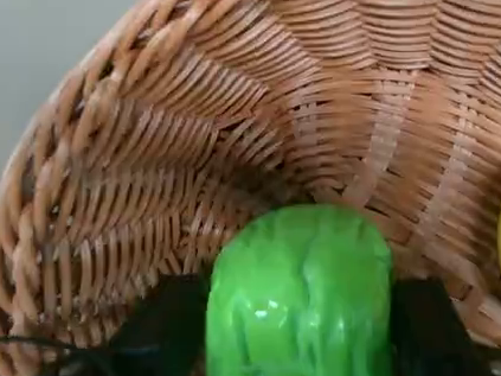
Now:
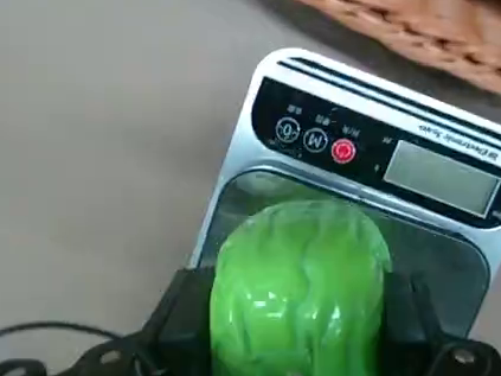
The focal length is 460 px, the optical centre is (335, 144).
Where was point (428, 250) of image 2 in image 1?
out of view
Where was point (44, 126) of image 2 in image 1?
out of view
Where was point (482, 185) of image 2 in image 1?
out of view
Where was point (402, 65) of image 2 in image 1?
out of view
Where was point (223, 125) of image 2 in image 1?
out of view
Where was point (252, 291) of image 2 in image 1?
moved
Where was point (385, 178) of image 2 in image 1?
out of view
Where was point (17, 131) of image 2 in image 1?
out of view
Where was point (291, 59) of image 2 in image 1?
out of view
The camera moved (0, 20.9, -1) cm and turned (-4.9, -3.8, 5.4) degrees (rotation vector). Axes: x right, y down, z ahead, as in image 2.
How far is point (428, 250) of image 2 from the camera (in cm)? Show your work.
In image 1: out of view, so can't triangulate
Depth by eye ~ 22.3 cm
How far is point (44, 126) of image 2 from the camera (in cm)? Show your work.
In image 1: out of view, so can't triangulate
Depth by eye ~ 24.3 cm
